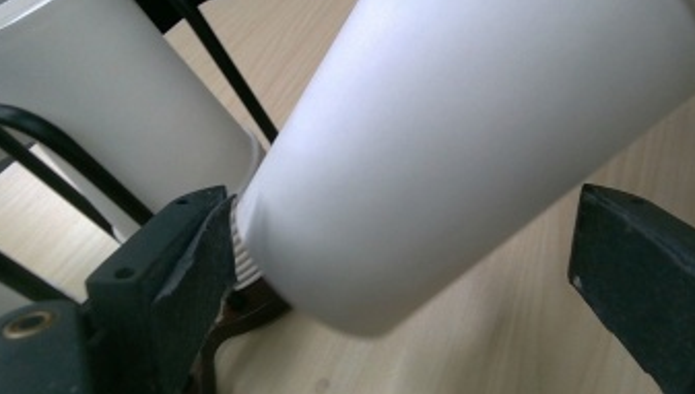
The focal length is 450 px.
how far apart the surface at (450,271) and the cup at pixel (477,110) 41 millimeters.
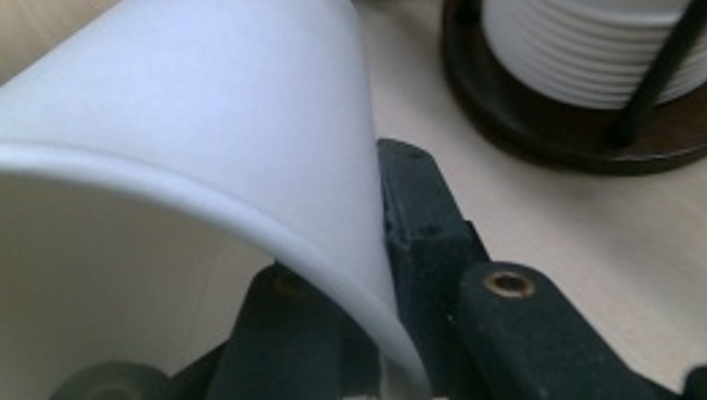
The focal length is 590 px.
how far apart the surface at (433,202) and the stacked rims at pixel (607,31) 92 millimeters.
